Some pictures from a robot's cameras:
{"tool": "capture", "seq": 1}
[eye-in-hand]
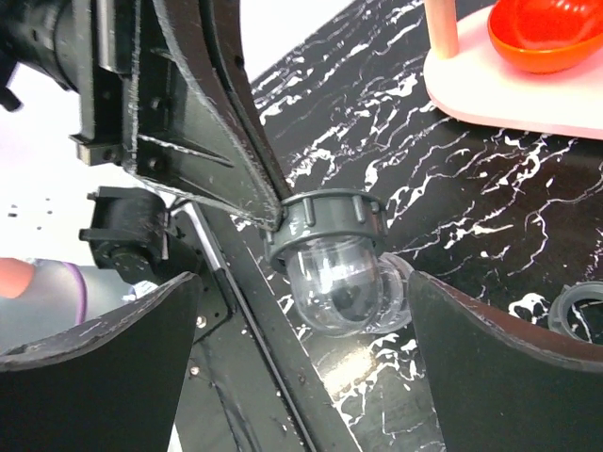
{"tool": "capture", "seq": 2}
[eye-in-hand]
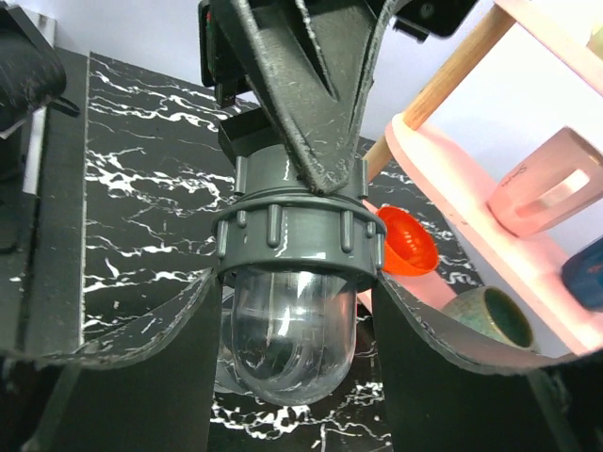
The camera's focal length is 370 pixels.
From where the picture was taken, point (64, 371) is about 0.042 m away.
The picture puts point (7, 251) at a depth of 0.314 m.
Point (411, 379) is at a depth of 0.086 m.
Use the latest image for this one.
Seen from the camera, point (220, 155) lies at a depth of 0.546 m.
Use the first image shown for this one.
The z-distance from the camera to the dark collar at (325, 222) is 0.168 m.
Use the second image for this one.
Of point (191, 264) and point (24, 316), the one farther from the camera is point (191, 264).
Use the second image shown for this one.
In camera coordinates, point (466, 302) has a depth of 0.478 m.
